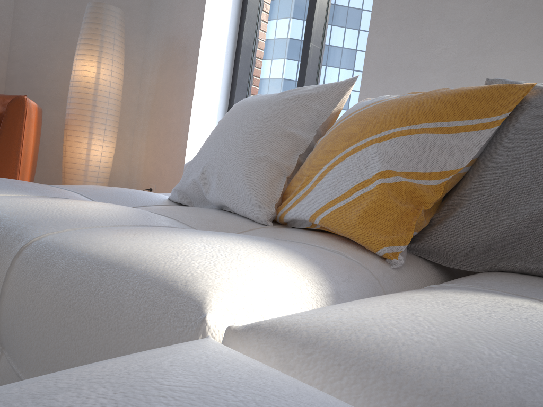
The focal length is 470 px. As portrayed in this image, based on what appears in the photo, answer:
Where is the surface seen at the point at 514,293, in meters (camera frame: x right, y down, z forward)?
(0.33, 0.12, 0.63)

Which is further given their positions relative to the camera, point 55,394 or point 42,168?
point 42,168

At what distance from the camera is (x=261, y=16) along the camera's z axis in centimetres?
351

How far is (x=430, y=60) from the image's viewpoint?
2.19m

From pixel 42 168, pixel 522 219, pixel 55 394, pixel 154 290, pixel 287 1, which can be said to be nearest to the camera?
pixel 55 394

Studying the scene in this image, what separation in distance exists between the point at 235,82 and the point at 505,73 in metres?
1.97

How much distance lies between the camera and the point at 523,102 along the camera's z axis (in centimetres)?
96

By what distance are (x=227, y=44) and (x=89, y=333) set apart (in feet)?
10.4

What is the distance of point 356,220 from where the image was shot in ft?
2.96

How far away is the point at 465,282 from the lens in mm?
717

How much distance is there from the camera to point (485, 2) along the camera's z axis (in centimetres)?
205

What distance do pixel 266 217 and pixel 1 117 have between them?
241 centimetres

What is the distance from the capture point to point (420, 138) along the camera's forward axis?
0.96 m

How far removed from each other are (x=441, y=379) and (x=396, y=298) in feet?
0.58

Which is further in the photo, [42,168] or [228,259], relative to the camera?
[42,168]

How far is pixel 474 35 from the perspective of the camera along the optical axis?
2.07 meters

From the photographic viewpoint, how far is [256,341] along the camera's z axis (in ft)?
1.34

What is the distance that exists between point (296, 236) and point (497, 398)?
655mm

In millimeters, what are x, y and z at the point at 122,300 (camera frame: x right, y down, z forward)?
(-165, 108, 521)

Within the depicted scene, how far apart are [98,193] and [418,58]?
5.28 feet

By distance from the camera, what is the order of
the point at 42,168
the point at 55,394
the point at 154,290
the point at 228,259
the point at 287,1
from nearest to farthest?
the point at 55,394 < the point at 154,290 < the point at 228,259 < the point at 287,1 < the point at 42,168

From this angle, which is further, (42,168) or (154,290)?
(42,168)

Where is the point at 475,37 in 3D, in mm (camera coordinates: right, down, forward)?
(897, -731, 2069)
